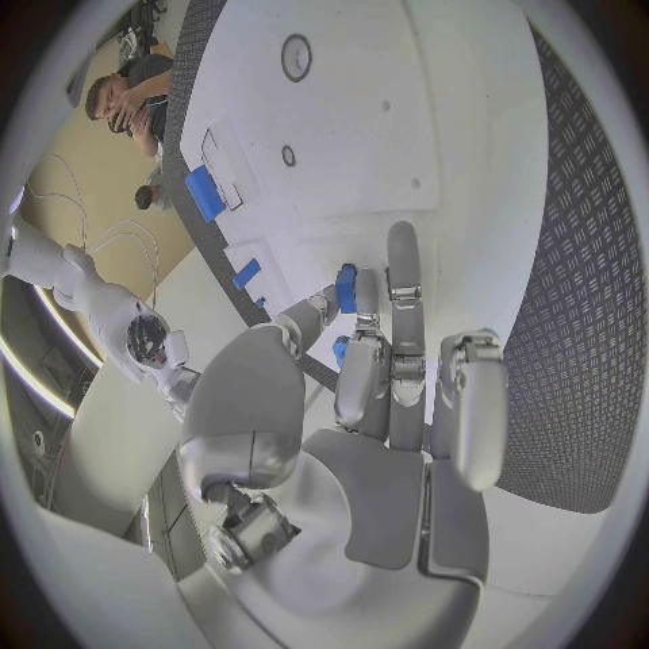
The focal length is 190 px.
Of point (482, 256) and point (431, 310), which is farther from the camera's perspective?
point (431, 310)

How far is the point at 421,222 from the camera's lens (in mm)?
84

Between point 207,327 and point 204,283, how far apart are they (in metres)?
0.287

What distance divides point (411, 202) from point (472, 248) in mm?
37

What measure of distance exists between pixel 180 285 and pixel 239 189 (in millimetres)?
1410

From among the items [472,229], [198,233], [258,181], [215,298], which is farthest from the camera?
[215,298]

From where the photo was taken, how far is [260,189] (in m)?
0.149

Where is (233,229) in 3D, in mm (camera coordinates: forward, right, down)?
(237, -142, -115)

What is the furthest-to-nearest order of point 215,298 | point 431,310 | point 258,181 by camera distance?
point 215,298 > point 258,181 > point 431,310

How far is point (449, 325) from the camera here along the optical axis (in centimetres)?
10.9

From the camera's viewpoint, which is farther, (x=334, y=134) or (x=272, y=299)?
(x=272, y=299)

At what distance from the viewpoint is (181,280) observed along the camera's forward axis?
3.602 feet

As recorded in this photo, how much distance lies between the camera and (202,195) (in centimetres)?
17.8

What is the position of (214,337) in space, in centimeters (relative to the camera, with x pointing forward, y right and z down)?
(134.0, -94.5, 7.8)

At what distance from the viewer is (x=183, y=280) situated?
3.624 feet

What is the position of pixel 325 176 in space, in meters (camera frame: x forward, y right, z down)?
(0.096, -0.002, -0.072)

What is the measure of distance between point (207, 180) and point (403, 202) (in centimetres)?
23.6

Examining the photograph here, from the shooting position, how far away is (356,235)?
11.5 centimetres

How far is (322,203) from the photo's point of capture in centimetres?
11.1

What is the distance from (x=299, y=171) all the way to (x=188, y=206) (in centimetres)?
41.0

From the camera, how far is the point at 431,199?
0.068 metres

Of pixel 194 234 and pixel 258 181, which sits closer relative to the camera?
pixel 258 181

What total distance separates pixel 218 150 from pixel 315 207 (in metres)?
0.107
